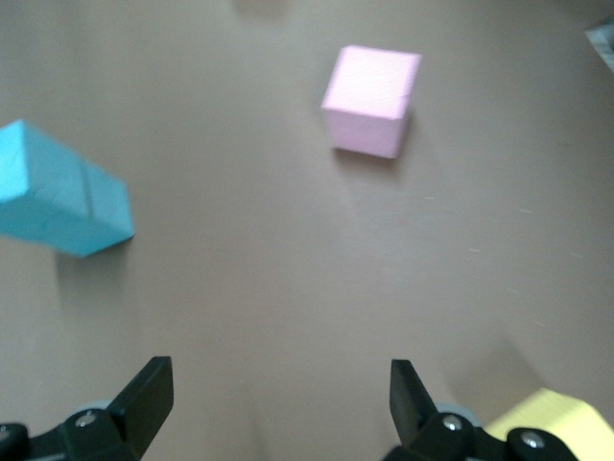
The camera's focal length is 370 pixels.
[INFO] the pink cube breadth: 3 inches.
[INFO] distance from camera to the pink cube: 11 inches.
